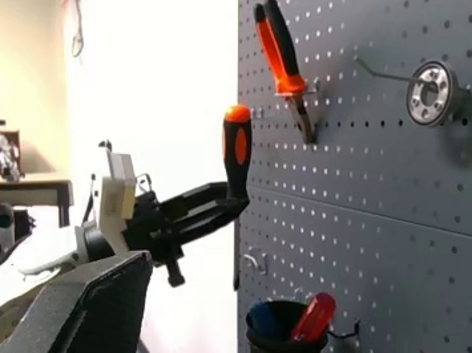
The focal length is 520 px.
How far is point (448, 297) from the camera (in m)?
0.413
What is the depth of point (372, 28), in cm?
47.5
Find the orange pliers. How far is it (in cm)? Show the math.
Location: (277, 40)
Opposite edges: (264, 4), (310, 142)
Span in the image = √((310 - 264)² + (142 - 4)²) = 145 px
Real span ≈ 15.5 cm
Distance from the camera = focal length · real span / span in the image = 520 · 15.5 / 145 = 55.6 cm
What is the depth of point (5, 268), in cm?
42.0
